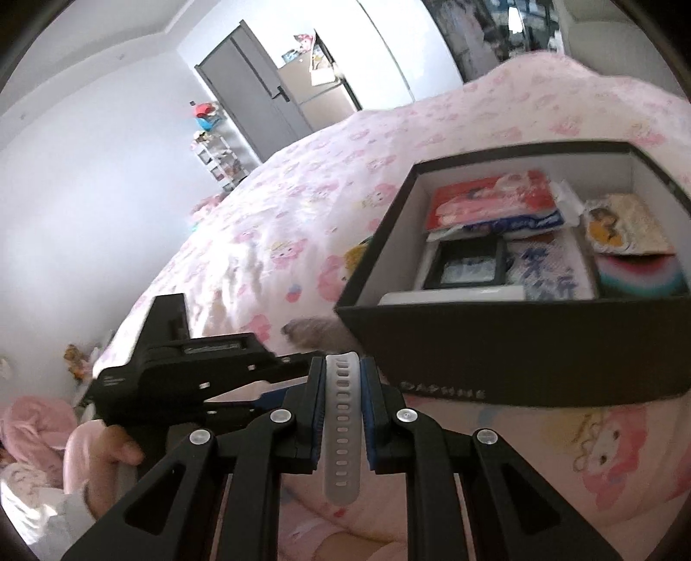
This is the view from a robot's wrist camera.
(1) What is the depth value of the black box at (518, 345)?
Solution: 0.116 m
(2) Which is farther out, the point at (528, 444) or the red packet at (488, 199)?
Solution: the red packet at (488, 199)
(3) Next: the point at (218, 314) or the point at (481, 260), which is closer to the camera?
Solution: the point at (481, 260)
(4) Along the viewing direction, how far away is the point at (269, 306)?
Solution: 0.383 m
